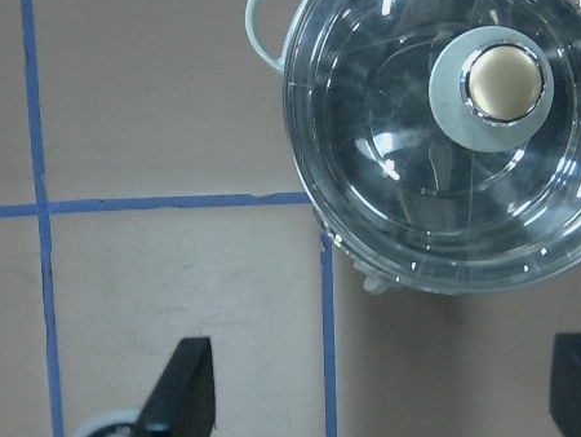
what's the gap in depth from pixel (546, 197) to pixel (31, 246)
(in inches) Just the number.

4.5

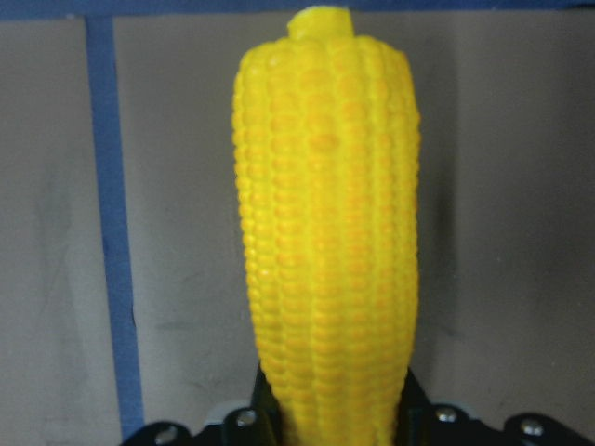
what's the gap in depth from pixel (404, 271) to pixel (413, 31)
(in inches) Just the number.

1.4

